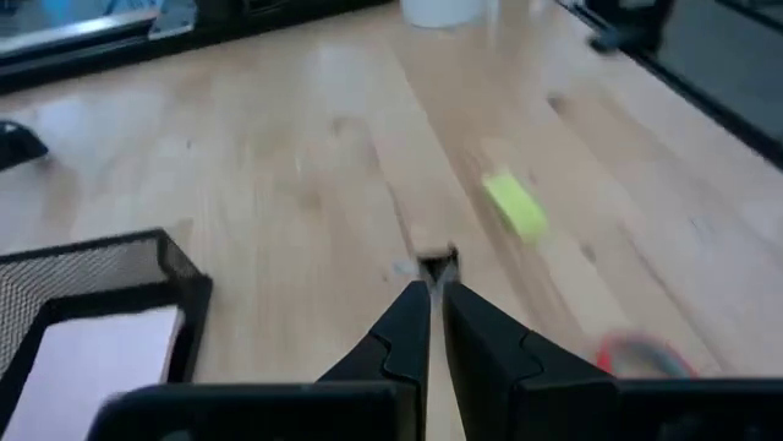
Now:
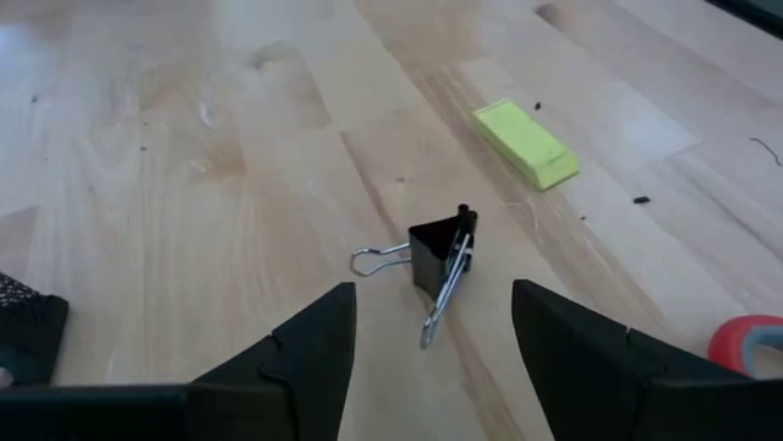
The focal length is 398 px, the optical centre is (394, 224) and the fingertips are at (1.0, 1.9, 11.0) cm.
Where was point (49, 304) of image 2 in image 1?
[203, 280]
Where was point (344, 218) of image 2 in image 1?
[383, 246]
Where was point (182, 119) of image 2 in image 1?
[283, 168]
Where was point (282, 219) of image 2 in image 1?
[343, 243]
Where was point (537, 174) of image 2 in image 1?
[516, 229]
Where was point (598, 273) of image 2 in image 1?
[547, 303]
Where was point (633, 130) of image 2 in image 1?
[599, 203]
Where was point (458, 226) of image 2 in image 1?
[450, 258]
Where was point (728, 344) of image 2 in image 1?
[604, 346]
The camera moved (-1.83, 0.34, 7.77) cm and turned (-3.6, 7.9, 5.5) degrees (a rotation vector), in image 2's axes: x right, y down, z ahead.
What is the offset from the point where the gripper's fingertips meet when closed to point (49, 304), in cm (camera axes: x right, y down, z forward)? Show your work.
Same point in image 1: (203, 280)
Lens distortion: small
With the camera's turn undone = (203, 280) rotated by (3.6, -7.9, -5.5) degrees = (138, 280)
Parallax in x = 138 - 49 = 89 px
Pixels from centre = 138 - 394 = -256 px
Depth = (focal length * move right - pixels from centre * move ahead) / parallax = (398 * (-1.83) - (-256) * 7.77) / 89 = (-728.34 - (-1989.12)) / 89 = 1260.78 / 89 = 14.2 cm
Right of the camera: about -12.5 cm
Down from the camera: about 2.9 cm
From the fingertips = (right, down, depth) - fingertips = (-12.5, 2.9, 14.2) - (1.0, 1.9, 11.0) = (-13.5, 1.0, 3.2) cm
Between the fingers? no
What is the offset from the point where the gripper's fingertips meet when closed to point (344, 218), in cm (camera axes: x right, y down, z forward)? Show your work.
Same point in image 1: (383, 246)
Lens distortion: small
With the camera's turn undone = (383, 246) rotated by (3.6, -7.9, -5.5) degrees = (329, 225)
Parallax in x = 329 - 344 = -15 px
Pixels from centre = 329 - 394 = -65 px
Depth = (focal length * move right - pixels from centre * move ahead) / parallax = (398 * (-1.83) - (-65) * 7.77) / (-15) = (-728.34 - (-505.05)) / (-15) = -223.29 / (-15) = 14.9 cm
Right of the camera = (x - centre x) * depth / focal length = (344 - 394) * 14.9 / 398 = -1.9 cm
Down from the camera = (y - centre y) * depth / focal length = (218 - 224) * 14.9 / 398 = -0.2 cm
From the fingertips = (right, down, depth) - fingertips = (-1.9, -0.2, 14.9) - (1.0, 1.9, 11.0) = (-2.9, -2.1, 3.9) cm
Between the fingers? no
